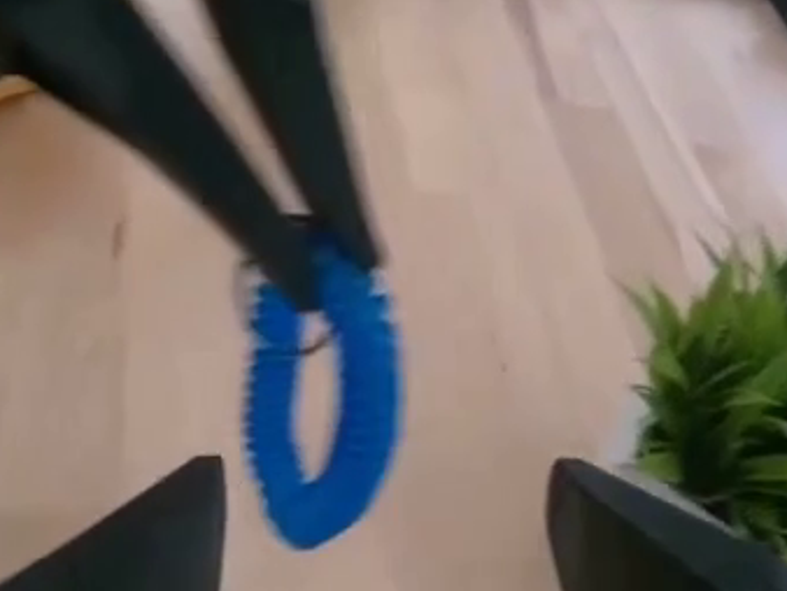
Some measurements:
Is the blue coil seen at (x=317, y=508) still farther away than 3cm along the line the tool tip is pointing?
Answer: No
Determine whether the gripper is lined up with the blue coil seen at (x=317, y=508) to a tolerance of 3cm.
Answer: Yes
